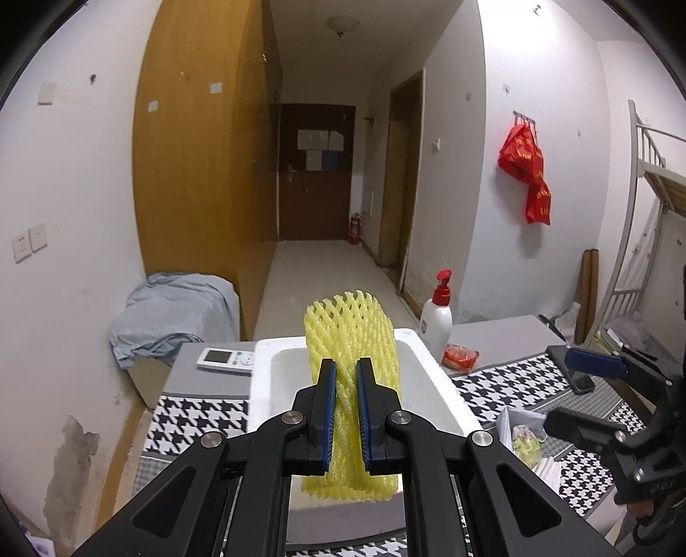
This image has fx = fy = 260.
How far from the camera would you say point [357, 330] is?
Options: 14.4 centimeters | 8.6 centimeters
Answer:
14.4 centimeters
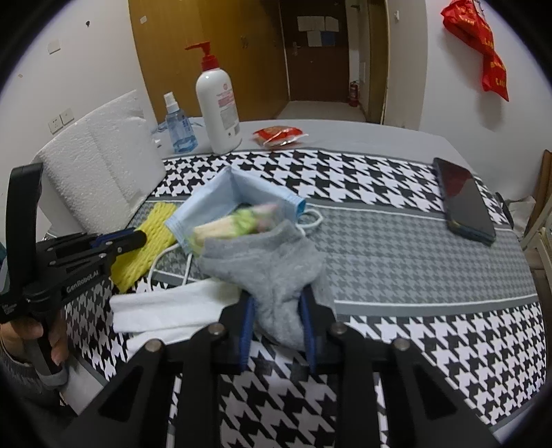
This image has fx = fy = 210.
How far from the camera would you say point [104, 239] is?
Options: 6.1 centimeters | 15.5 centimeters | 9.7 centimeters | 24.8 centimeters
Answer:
15.5 centimeters
